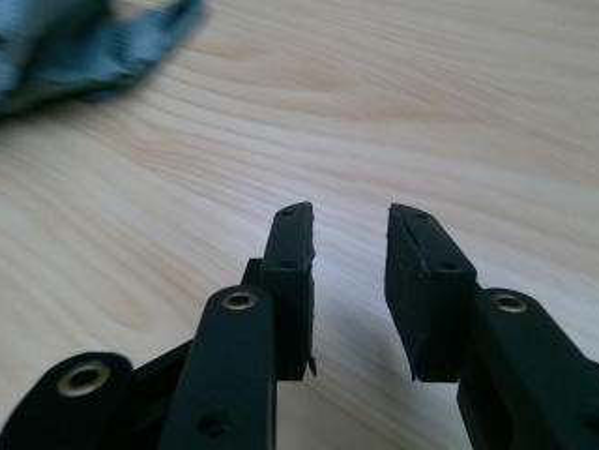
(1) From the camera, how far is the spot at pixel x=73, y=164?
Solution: It's roughly 17.1 cm from the lens.
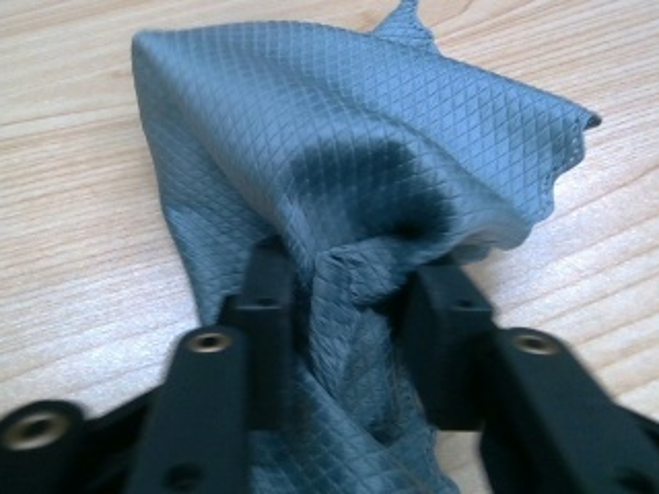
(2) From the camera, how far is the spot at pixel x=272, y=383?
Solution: It's roughly 7.2 cm from the lens.
